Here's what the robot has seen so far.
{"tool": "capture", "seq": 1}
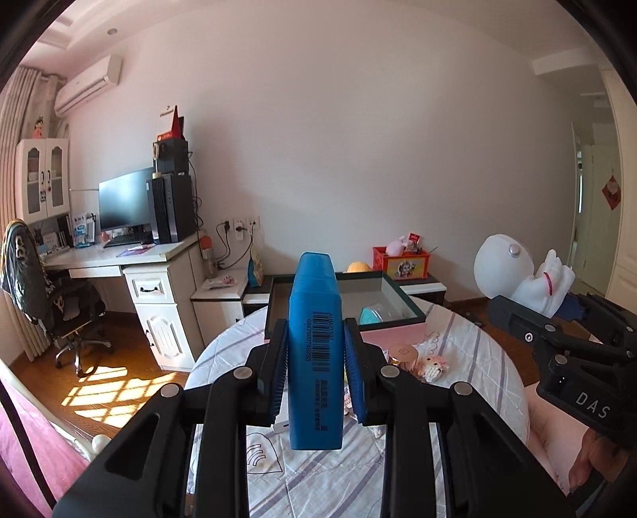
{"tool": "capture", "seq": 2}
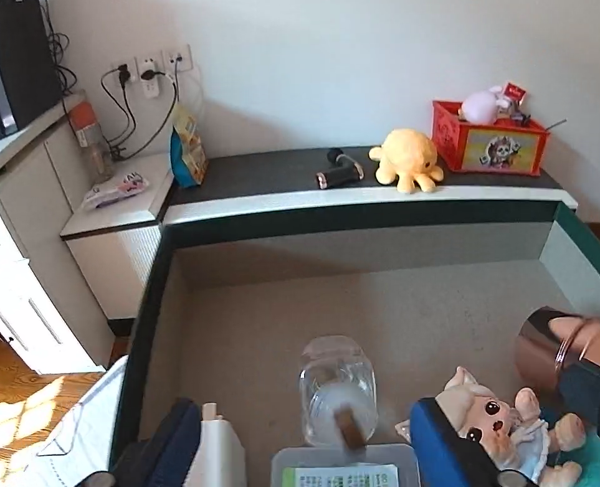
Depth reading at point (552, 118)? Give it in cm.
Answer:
113.8 cm
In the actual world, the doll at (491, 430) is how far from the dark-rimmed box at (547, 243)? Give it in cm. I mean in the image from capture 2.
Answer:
18.4 cm
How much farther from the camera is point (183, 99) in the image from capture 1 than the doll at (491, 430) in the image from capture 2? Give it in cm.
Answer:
107.4 cm
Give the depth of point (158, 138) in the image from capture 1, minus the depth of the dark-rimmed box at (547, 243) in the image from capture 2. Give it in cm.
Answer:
79.8 cm
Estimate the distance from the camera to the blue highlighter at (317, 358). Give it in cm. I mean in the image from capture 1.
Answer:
9.4 cm
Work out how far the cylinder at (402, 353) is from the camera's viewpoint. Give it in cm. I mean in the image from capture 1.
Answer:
31.5 cm
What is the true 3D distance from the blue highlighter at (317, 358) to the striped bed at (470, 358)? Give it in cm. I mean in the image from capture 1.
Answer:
37.8 cm
